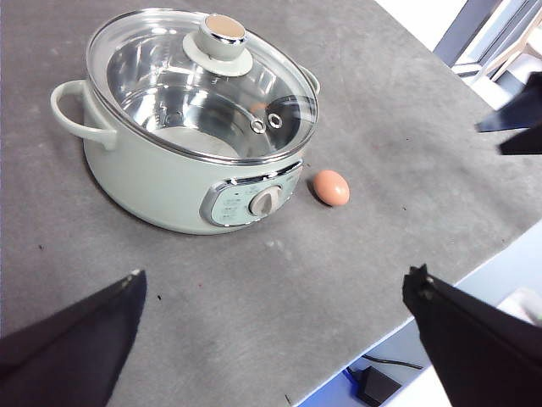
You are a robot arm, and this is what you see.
Taking x as the pixel column, increasing rightward, which object would argmin over x return: the round knob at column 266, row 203 or the pot side handle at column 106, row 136?
=> The pot side handle
Which direction, right or left in the image, do you nudge the lid to move it farther from the pot side handle?
=> Right
In a nearest-first ordering of the lid and the pot side handle by distance from the camera, would placing the pot side handle first be wrong or correct?
=> Correct
Measuring the gap starting at the egg at column 332, row 190 and ending at the gripper, which direction would the ruler point, from the camera's view, left or right?
=> Left
If a background remover erased everything farther away than the nearer of the egg at column 332, row 190 and the pot side handle, would the egg at column 332, row 190 be erased?
=> Yes
Which is safer from a crop that removes the bottom part of the photo, the egg at column 332, row 190 or the lid?
=> The lid
